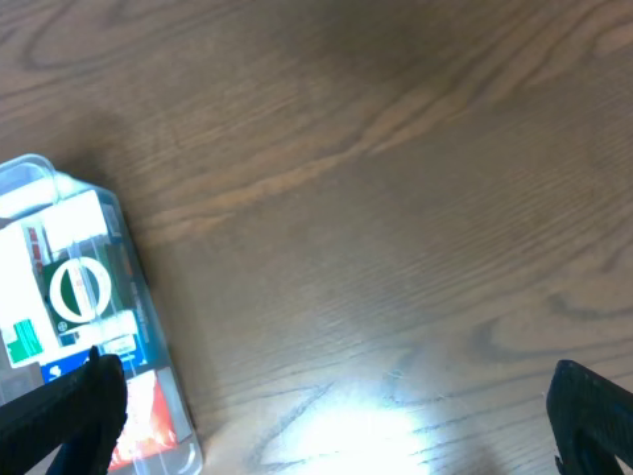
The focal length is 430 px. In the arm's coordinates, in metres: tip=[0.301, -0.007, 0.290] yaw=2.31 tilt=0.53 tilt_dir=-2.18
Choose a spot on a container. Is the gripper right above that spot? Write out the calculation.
Container: at (33, 279)
Where the gripper would land: (379, 302)
Gap right in the picture ≈ -0.303 m
Gap up in the picture ≈ 0.019 m
Picture right, in the arm's axes = (cos(yaw), sin(yaw)) = (cos(2.31), sin(2.31)) = (-0.674, 0.739)
Picture up, in the arm's axes = (-sin(yaw), cos(yaw)) = (-0.739, -0.674)
Move = gap right × picture right + gap up × picture up = -0.303 × (-0.674, 0.739) + 0.019 × (-0.739, -0.674) = (0.190, -0.237) m
New position = tip + move = (0.301, -0.007) + (0.190, -0.237) = (0.491, -0.244) m
Length of the move = √(0.190² + (-0.237)²) = 0.304 m
Lined up (within 0.02 m)? 0.304 ≥ 0.02, so no
